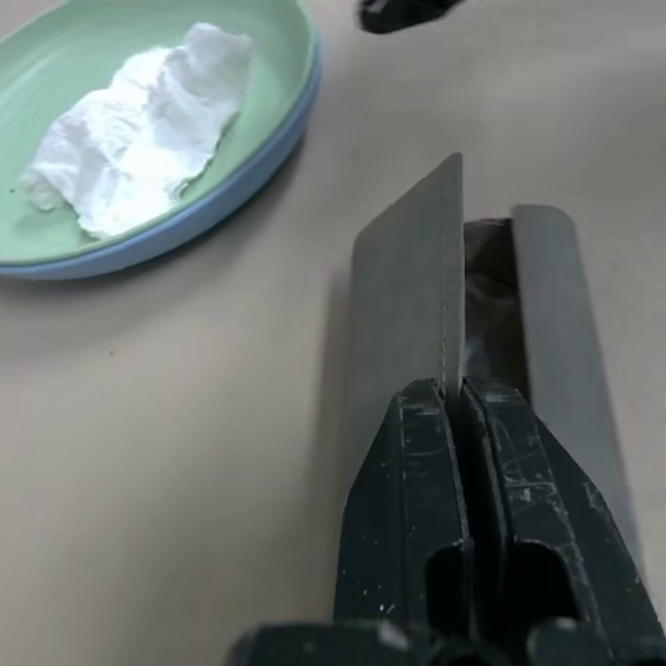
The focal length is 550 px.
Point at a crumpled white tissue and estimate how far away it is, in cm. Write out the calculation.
Pixel: (135, 132)
Opposite edges: (67, 203), (252, 47)
Apparent size = sqrt((252 - 67)**2 + (203 - 47)**2) = 242 px
Real size ~ 9.9 cm
Depth = focal length * real size / apparent size = 550 * 9.9 / 242 = 22.5 cm
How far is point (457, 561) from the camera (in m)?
0.06
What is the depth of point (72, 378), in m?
0.20
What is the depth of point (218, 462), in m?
0.17
